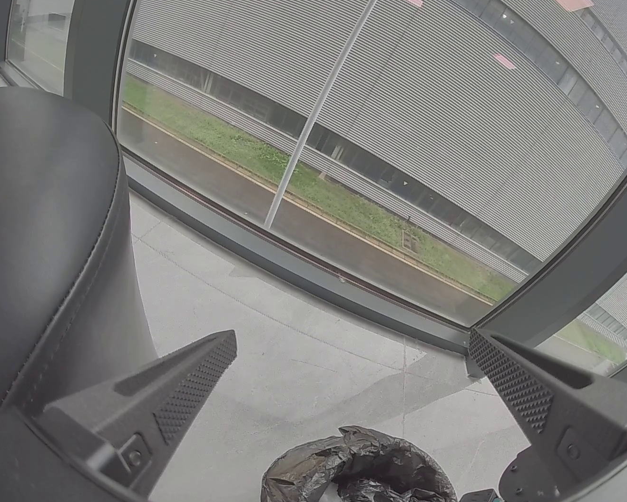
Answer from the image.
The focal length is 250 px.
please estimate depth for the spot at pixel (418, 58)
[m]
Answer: Somewhere near 0.349 metres.
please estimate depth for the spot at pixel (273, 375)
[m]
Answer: Somewhere near 0.508 metres.
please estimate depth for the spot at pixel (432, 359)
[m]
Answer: Somewhere near 0.678 metres.
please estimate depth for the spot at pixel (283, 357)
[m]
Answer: Somewhere near 0.544 metres.
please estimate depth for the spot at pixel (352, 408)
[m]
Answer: Somewhere near 0.514 metres.
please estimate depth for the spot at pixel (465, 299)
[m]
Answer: Somewhere near 0.673 metres.
